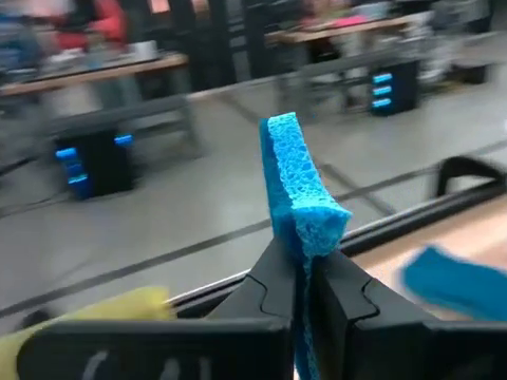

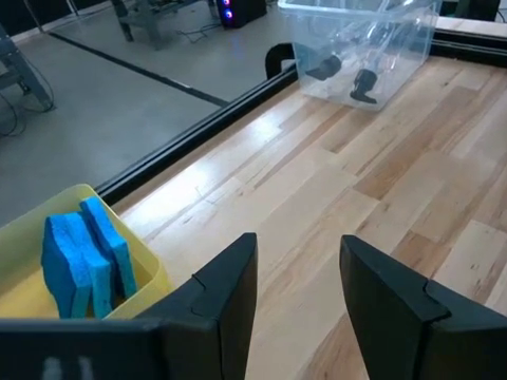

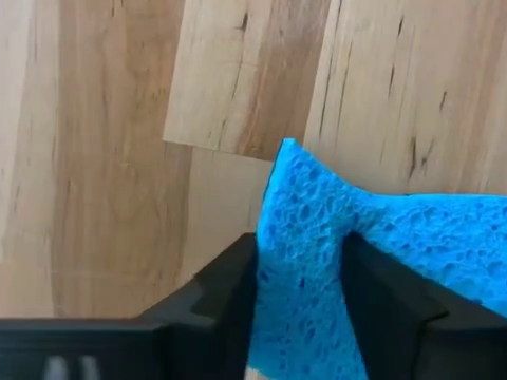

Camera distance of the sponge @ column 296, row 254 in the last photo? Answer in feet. 0.3 feet
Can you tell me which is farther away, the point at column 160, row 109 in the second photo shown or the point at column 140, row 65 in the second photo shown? The point at column 140, row 65 in the second photo shown
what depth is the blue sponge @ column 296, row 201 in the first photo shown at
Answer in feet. 0.3 feet
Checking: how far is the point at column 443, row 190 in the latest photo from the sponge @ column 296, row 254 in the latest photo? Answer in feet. 0.2 feet
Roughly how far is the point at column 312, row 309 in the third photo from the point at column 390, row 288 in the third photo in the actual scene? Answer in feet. 0.1 feet
